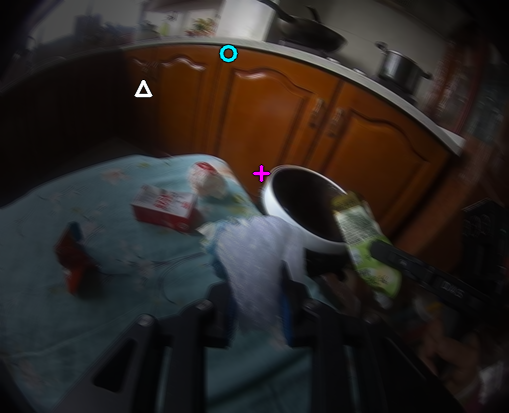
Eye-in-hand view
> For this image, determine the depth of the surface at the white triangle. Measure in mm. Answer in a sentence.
I'd say 820 mm.
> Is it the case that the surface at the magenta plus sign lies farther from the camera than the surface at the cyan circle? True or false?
true
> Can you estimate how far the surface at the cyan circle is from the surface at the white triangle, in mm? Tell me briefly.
580 mm or so.
